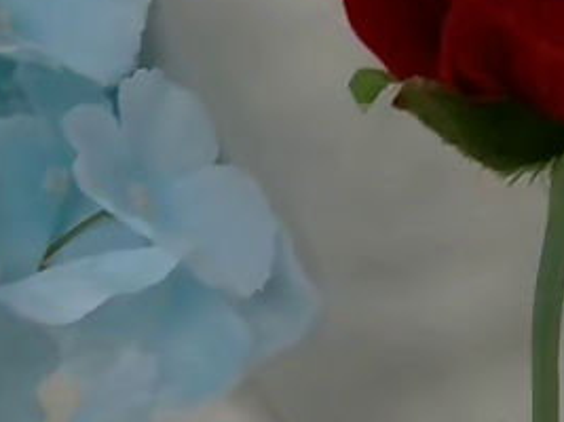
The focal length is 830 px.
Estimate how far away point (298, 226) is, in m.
0.183
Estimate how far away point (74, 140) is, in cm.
14.1
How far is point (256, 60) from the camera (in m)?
0.169
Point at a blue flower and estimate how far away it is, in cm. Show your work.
Position in the image: (159, 165)
Edges: (119, 113), (243, 297)
Span in pixels = sqrt((243 - 119)^2 + (297 - 113)^2) = 222 px
Real span: about 4.2 cm
Depth = focal length * real span / span in pixels = 830 * 4.2 / 222 = 15.7 cm
